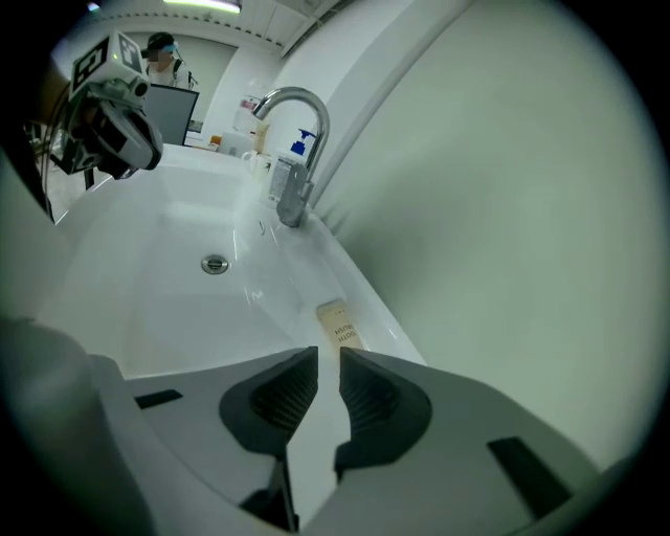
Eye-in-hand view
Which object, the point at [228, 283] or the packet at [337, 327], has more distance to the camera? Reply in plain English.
In terms of distance to the camera, between the point at [228, 283] and the packet at [337, 327] the larger belongs to the point at [228, 283].
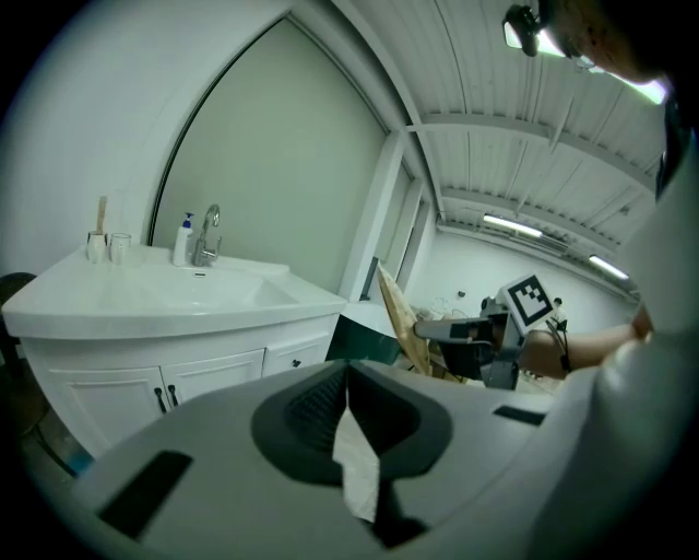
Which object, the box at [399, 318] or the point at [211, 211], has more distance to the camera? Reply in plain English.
In terms of distance to the camera, between the box at [399, 318] and the point at [211, 211] the larger belongs to the point at [211, 211].
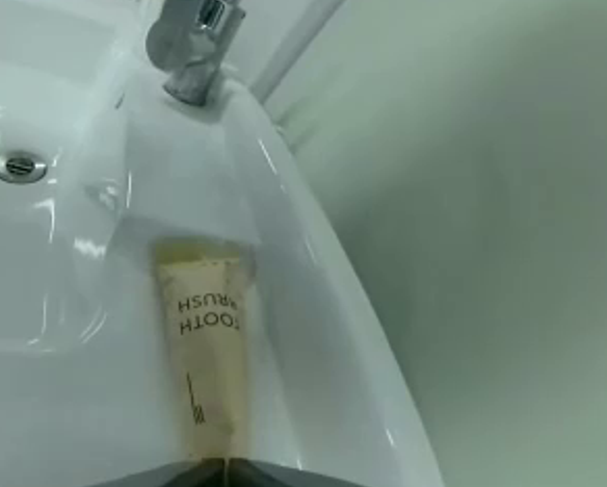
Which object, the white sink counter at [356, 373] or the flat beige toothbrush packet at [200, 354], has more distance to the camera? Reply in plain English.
In terms of distance to the camera, between the white sink counter at [356, 373] and the flat beige toothbrush packet at [200, 354] the larger belongs to the white sink counter.
